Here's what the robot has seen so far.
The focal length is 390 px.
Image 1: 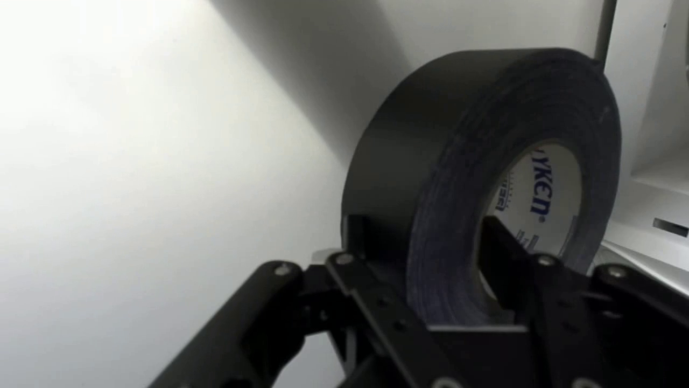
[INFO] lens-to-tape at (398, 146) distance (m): 0.16
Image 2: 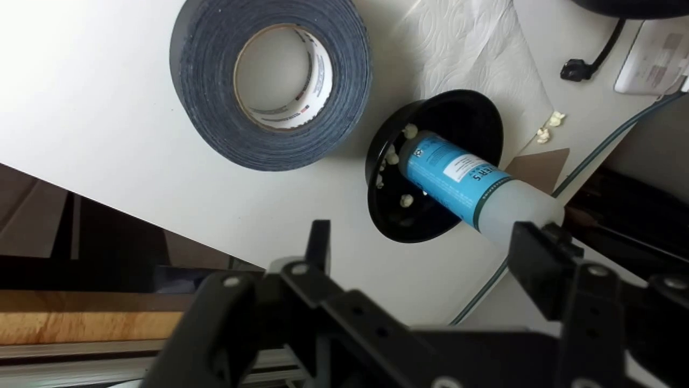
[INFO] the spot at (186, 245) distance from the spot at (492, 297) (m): 0.59
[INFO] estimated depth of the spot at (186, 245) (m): 0.45
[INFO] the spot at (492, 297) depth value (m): 0.78
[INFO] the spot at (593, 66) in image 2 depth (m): 0.55
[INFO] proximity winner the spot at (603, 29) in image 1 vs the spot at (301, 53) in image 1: spot at (301, 53) in image 1
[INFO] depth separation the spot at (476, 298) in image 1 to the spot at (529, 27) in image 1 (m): 0.12
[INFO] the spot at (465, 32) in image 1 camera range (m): 0.25
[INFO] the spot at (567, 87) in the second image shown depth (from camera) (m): 0.56
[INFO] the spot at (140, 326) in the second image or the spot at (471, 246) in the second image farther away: spot at (471, 246) in the second image
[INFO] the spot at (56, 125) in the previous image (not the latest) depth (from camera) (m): 0.16
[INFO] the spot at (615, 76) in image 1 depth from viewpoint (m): 0.34
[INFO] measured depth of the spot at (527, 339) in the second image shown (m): 0.09
